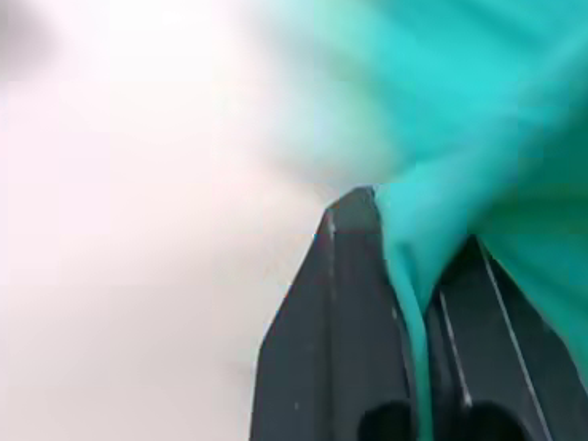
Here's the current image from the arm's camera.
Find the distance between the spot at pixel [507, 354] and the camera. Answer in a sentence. I'd estimate 6.4 cm.
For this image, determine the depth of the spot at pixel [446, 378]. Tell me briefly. Roughly 6.5 cm from the viewpoint.
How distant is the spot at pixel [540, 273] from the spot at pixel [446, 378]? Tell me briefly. Just about 2.8 cm.
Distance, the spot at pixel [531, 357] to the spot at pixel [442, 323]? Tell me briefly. Estimated: 0.9 cm.
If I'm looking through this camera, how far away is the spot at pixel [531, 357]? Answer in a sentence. That's 6.4 cm.
